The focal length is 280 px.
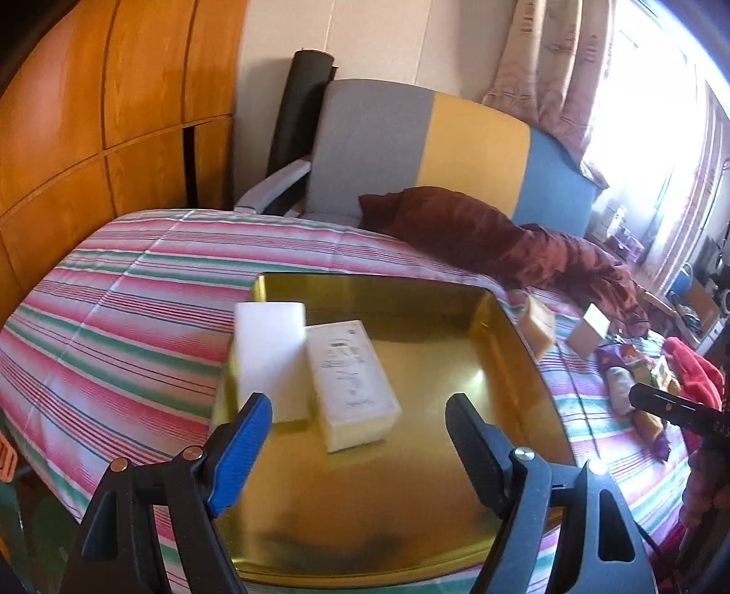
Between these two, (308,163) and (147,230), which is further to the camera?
(308,163)

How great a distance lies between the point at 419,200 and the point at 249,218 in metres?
0.33

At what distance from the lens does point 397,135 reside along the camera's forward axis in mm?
788

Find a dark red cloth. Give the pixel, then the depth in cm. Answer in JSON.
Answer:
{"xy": [502, 238], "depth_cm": 38.7}

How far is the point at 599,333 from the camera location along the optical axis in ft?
1.03

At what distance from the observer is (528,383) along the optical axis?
9.55 inches

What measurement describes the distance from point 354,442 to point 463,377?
144 mm

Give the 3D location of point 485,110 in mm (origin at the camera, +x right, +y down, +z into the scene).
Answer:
(442, -722, 700)

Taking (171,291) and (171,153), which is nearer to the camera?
(171,291)

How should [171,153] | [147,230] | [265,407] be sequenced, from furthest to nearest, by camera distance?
[171,153] → [147,230] → [265,407]

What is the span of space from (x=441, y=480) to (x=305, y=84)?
1.18 meters

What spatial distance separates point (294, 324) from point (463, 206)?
0.38 m

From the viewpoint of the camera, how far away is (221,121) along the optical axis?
899 mm

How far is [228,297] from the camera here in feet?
1.05

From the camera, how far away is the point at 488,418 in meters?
0.25

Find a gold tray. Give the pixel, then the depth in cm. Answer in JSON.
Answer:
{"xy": [525, 366], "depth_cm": 25.1}

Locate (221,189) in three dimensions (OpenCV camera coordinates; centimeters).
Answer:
(-64.4, -60.4, 110.1)

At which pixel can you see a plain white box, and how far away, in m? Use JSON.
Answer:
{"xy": [269, 357], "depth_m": 0.210}

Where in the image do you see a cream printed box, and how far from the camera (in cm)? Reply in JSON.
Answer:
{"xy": [349, 384], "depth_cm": 20.2}

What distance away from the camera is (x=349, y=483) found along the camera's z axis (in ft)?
0.63

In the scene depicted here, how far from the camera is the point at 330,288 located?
11.41 inches
